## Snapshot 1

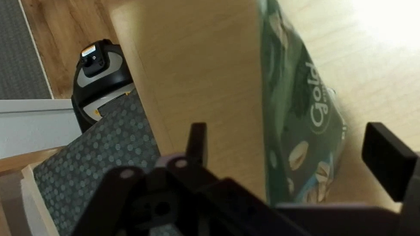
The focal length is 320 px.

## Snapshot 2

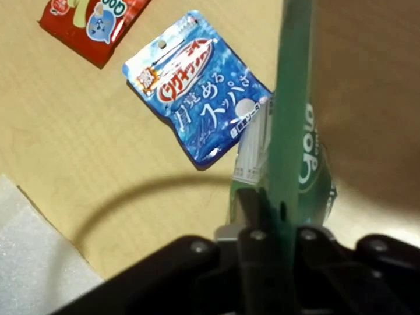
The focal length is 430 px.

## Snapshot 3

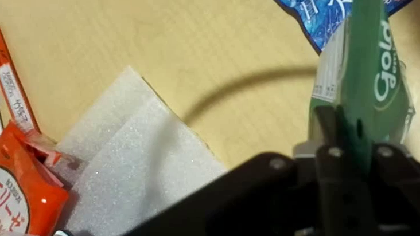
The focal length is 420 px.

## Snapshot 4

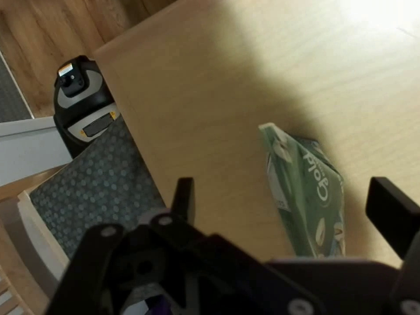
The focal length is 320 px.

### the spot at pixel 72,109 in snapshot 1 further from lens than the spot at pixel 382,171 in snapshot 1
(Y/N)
Y

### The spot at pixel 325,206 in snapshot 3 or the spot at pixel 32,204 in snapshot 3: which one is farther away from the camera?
the spot at pixel 32,204 in snapshot 3

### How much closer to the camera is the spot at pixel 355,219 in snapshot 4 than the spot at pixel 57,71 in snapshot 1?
1.017 m

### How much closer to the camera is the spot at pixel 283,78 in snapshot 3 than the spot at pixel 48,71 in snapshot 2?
0.078 m

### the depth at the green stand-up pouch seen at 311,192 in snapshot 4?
0.201 m

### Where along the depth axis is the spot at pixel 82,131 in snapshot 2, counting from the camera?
0.396 m

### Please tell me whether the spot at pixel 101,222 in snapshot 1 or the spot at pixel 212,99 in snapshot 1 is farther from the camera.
the spot at pixel 212,99 in snapshot 1

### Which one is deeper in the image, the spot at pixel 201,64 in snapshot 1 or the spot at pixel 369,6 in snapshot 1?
the spot at pixel 201,64 in snapshot 1

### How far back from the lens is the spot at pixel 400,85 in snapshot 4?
0.289 m

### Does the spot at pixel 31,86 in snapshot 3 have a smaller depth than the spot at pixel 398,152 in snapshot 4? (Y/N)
N

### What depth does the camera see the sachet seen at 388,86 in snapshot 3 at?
0.150 m

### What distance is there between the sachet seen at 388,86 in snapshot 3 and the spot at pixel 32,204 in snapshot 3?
0.323 m

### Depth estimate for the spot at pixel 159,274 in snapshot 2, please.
0.107 m

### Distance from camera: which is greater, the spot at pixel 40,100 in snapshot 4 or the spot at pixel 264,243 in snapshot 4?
the spot at pixel 40,100 in snapshot 4

